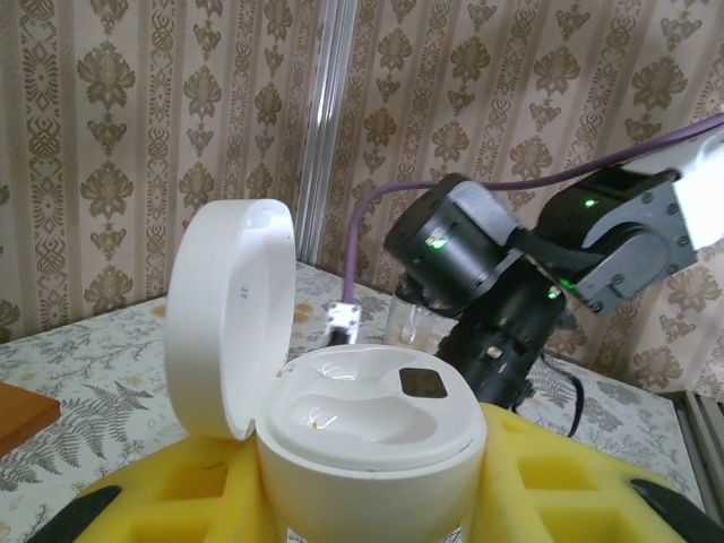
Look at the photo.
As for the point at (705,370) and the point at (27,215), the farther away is the point at (705,370).
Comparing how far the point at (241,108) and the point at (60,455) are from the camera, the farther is the point at (241,108).
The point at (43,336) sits 50 centimeters from the camera.
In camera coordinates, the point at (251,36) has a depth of 67 centimeters.
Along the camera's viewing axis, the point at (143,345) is 53 centimeters out.
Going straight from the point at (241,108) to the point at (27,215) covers 35 centimeters.
